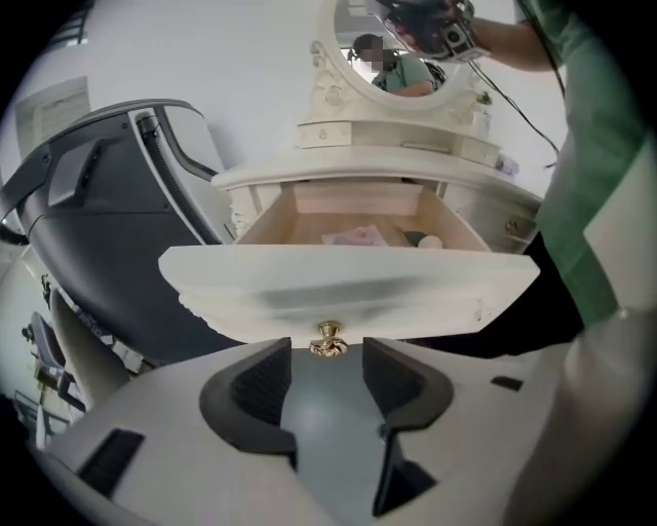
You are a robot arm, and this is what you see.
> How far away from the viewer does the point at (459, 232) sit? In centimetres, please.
19.4
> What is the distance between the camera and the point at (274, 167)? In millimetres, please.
241
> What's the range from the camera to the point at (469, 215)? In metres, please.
0.266
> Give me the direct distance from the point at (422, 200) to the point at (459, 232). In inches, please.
5.6
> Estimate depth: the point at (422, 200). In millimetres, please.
302
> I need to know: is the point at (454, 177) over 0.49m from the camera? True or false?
false
